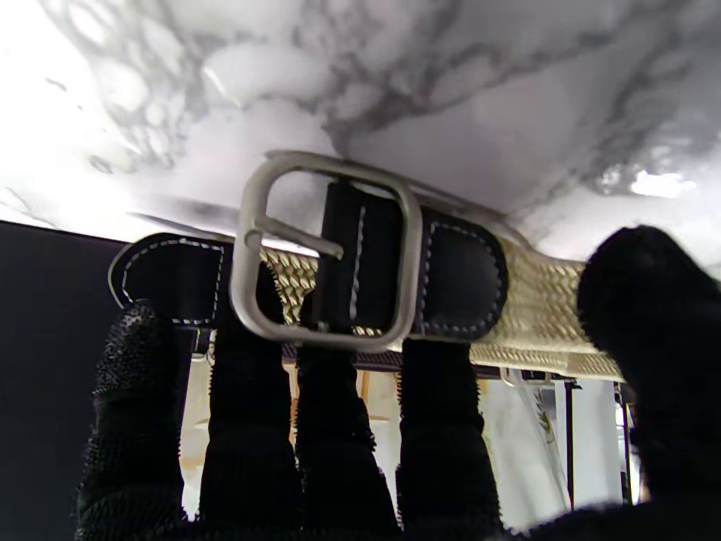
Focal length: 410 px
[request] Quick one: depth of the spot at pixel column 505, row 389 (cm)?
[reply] 127.3
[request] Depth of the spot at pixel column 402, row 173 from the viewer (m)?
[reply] 0.092
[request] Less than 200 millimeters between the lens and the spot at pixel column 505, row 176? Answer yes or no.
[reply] Yes.
